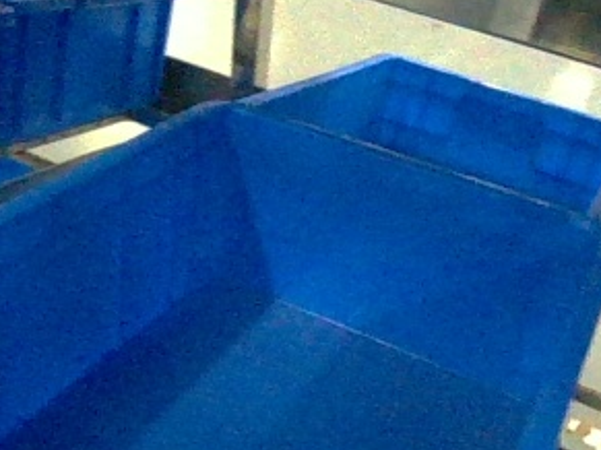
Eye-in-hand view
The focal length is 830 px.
1. What distance is the crate @ <240, 380> from the camera at?
A) 313.8 cm
B) 106.1 cm
C) 61.7 cm
D) 182.5 cm
C) 61.7 cm
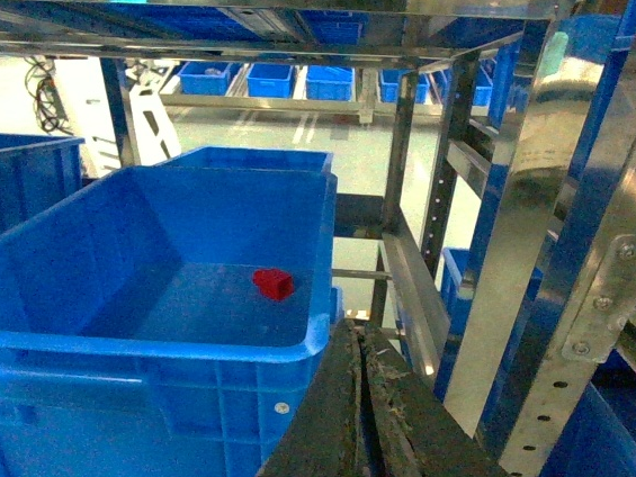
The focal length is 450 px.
2. What distance is the surface at <552, 161> from the camera at?
A) 57.7 cm
B) 39.7 cm
C) 27.3 cm
C) 27.3 cm
